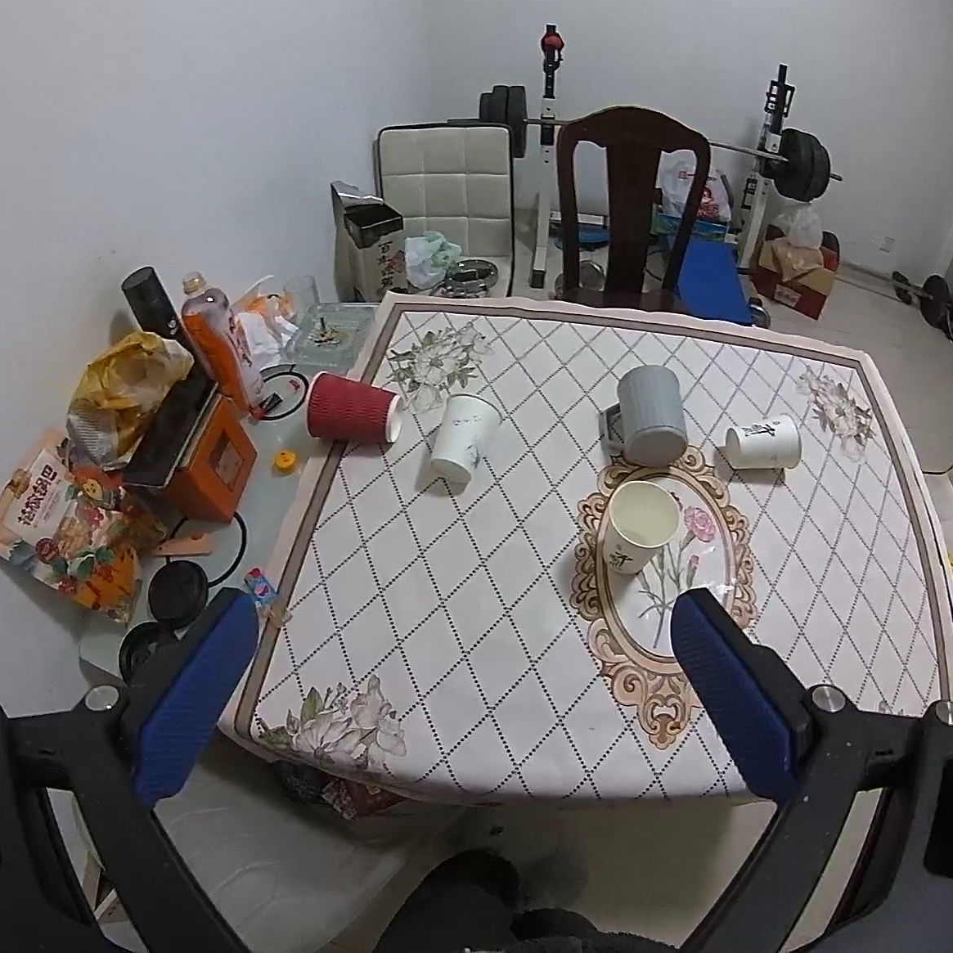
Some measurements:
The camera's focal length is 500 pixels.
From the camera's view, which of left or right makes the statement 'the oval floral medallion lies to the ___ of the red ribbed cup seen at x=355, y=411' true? Right
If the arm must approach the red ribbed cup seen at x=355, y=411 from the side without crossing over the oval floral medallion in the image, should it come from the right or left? Left
